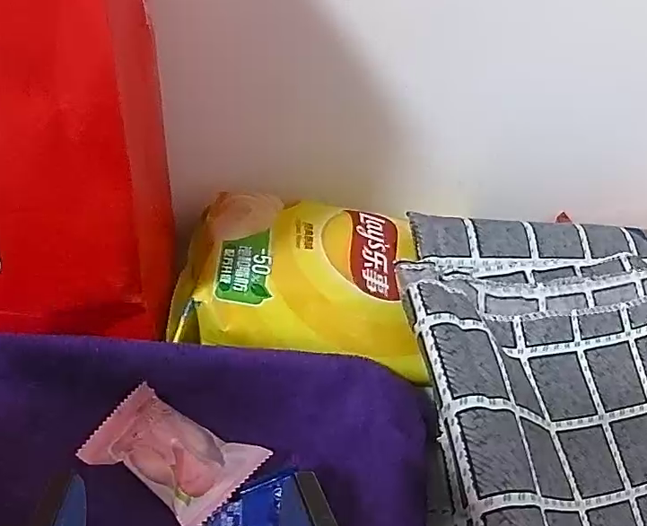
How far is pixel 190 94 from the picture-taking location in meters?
0.293

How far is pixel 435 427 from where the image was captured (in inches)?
10.09

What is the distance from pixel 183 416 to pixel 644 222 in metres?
0.369

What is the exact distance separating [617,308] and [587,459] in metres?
0.095

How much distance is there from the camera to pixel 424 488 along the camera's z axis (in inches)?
8.47

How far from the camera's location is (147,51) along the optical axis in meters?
0.226

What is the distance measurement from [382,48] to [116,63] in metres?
0.171

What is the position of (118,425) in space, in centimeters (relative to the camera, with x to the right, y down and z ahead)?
(-8.9, 7.1, 22.3)

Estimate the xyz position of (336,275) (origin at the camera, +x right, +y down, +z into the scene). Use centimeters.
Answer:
(0.7, 0.6, 28.8)

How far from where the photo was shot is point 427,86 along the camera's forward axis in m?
0.307

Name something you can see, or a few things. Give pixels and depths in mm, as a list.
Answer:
- yellow chip bag (307, 283): 280 mm

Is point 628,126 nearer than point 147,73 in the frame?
No

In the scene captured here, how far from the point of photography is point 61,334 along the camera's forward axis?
9.47 inches

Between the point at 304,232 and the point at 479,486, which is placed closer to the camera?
the point at 479,486

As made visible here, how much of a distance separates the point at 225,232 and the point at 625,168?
0.940ft

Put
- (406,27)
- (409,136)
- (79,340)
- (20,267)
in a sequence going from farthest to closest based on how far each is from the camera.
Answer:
(409,136) → (406,27) → (79,340) → (20,267)

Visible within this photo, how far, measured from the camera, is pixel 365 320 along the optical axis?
10.95 inches

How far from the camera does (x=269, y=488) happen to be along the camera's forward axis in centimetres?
20.8
